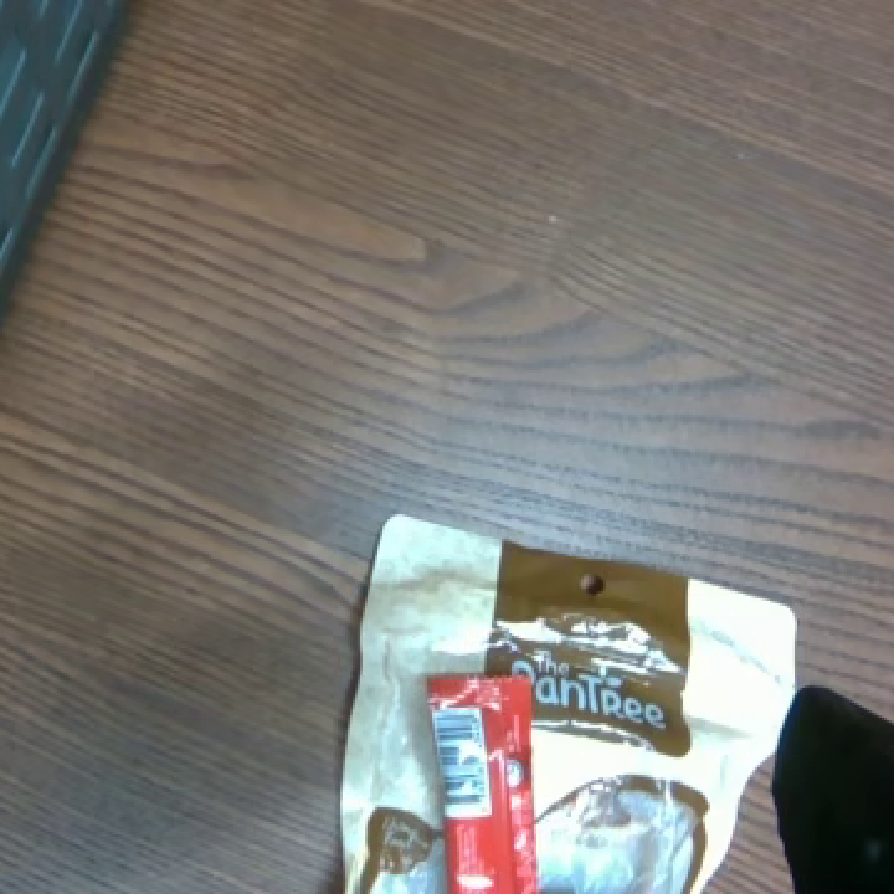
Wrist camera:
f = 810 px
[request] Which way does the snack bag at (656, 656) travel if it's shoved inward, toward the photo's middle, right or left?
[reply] left
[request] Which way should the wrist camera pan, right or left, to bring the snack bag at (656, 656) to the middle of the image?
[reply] right
